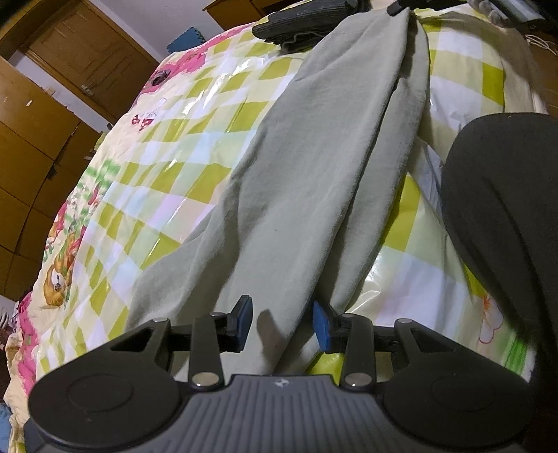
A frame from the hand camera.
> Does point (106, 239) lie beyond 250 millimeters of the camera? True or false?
True
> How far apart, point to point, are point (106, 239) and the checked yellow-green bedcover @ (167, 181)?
208 millimeters
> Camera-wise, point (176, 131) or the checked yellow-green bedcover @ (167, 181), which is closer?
The checked yellow-green bedcover @ (167, 181)
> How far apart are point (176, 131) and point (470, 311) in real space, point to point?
543 millimeters
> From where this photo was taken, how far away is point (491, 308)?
141 millimeters
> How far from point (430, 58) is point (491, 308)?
263 millimeters
